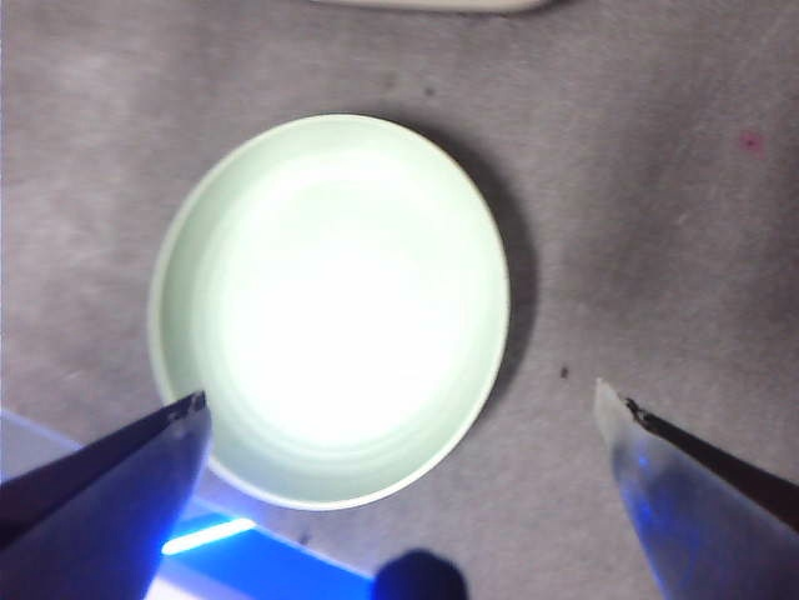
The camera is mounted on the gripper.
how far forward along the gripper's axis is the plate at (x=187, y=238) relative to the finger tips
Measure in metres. 0.192 meters.
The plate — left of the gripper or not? Yes.
